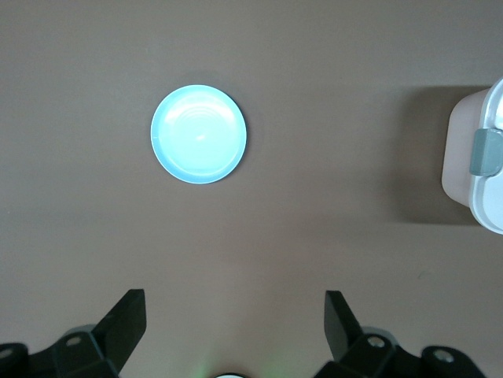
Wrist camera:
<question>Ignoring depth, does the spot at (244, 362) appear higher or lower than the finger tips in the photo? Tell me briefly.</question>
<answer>In the photo, the spot at (244, 362) appears lower than the finger tips.</answer>
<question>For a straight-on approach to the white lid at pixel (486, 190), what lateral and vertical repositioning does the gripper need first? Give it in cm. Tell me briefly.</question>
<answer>Adjust 33.8 cm to the right and 4.1 cm up.</answer>
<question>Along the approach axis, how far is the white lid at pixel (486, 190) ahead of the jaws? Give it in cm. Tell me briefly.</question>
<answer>About 26.7 cm.</answer>
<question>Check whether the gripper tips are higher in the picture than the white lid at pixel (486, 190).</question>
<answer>No.</answer>
